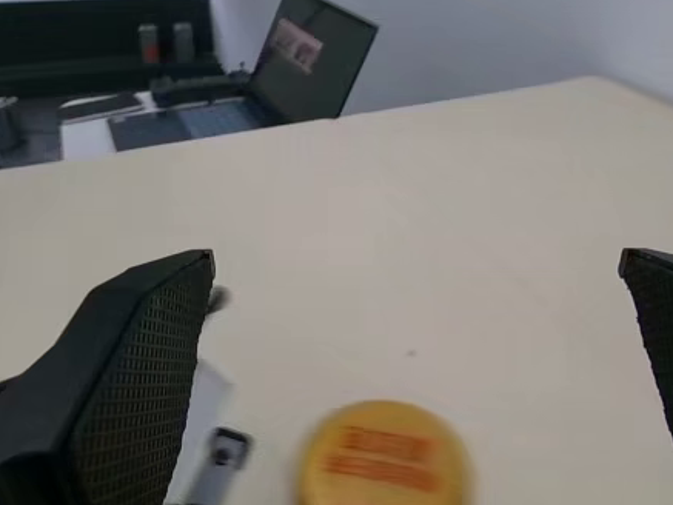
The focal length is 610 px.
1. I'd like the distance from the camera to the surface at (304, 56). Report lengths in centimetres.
About 93.4 cm.
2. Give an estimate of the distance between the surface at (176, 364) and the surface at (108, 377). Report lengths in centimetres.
About 2.0 cm.
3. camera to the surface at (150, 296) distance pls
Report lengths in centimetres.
About 7.8 cm.
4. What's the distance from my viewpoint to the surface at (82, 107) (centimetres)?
About 105.0 cm.
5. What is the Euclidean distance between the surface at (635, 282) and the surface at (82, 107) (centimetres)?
About 109.9 cm.
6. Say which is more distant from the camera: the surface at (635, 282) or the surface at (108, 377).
The surface at (635, 282).
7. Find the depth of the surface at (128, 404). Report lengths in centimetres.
About 7.0 cm.
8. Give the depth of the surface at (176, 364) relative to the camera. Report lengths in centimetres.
About 8.6 cm.
